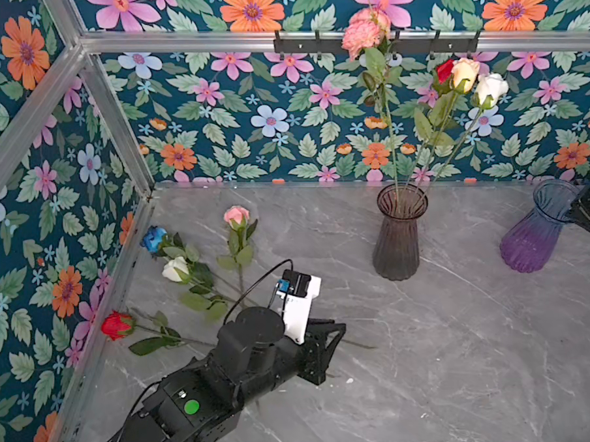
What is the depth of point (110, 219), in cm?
111.3
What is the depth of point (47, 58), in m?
0.882
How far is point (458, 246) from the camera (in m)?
1.102
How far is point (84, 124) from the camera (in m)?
1.004
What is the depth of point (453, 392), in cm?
89.5
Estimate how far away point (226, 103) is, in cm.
107.8
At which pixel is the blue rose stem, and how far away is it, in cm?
(155, 240), 104.8 cm
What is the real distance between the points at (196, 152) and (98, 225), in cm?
28.2
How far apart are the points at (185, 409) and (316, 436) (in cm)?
39.5
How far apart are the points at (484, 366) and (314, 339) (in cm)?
45.4
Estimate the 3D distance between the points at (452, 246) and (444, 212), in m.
0.106
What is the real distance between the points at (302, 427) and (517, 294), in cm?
52.3
